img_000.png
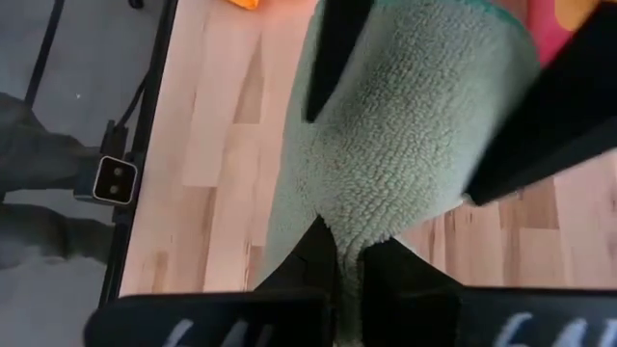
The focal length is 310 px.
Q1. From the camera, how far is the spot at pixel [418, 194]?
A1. 8.9 cm

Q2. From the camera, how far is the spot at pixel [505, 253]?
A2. 25.2 cm

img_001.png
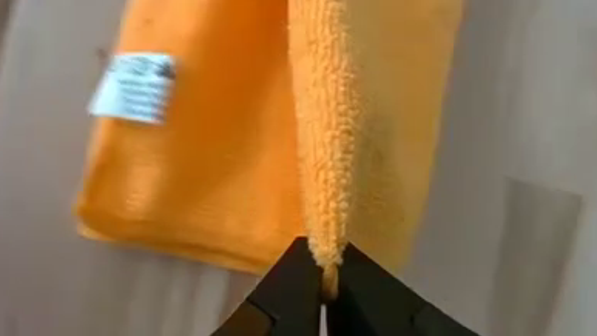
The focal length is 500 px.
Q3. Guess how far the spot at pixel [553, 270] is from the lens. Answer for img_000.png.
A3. 24.2 cm

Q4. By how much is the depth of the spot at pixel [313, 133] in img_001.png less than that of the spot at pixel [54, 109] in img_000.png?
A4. 152.1 cm

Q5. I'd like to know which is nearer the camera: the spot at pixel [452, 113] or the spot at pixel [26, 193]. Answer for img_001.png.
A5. the spot at pixel [26, 193]

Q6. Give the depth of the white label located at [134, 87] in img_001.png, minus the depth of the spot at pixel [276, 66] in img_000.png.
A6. -19.2 cm

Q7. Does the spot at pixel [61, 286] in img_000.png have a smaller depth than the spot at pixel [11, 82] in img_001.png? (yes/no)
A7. no

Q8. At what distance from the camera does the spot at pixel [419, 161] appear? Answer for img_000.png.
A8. 8.9 cm

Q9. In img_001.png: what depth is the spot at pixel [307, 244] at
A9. 9.9 cm

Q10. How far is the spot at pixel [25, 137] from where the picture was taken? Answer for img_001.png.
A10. 16.4 cm

